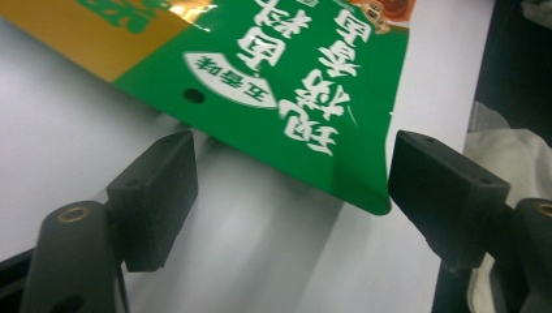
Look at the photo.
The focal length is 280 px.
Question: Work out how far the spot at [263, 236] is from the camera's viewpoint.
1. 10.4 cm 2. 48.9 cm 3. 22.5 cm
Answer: 1

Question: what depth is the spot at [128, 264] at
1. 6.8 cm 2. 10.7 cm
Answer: 1

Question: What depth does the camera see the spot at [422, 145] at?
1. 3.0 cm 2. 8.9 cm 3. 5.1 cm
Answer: 2

